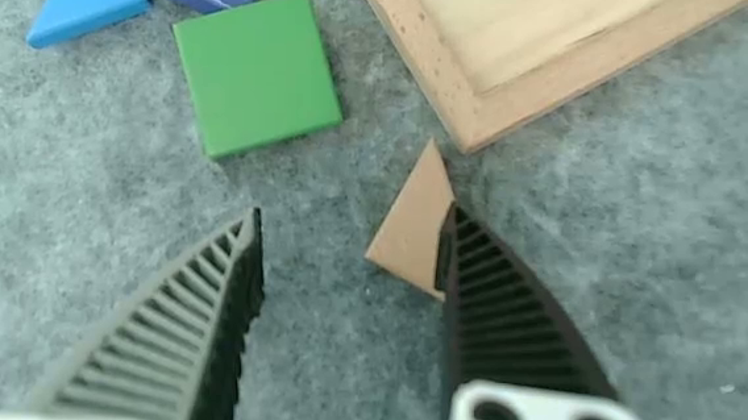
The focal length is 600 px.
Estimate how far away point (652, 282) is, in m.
0.135
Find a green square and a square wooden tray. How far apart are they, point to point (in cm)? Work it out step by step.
Green square: at (258, 74), depth ≈ 13.1 cm
Square wooden tray: at (404, 7), depth ≈ 14.3 cm
Offset across the image ≈ 3.8 cm
Depth offset = 14.3 − 13.1 = 1.2 cm
Distance = √(offset across the image² + depth offset²) = √(3.8² + 1.2²) = 4.0 cm
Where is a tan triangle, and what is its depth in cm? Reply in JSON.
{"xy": [415, 223], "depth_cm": 13.4}
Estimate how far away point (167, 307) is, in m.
0.096
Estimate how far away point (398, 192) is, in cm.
14.2
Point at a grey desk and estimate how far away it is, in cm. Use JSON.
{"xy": [11, 231], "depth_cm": 14.3}
